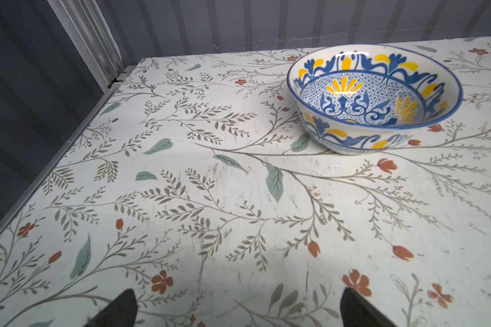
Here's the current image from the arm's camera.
Question: How do I reposition the tool tip sideways and up or down so it's aimed at the bowl at pixel column 370, row 93? Measure in cm. No need to be exact.
Answer: Adjust 14 cm to the right and 7 cm up.

Question: How far ahead of the fingertips is the bowl at pixel column 370, row 93, measured along the gripper's pointing direction? Measure in cm. No need to be exact.
Answer: Still 16 cm.

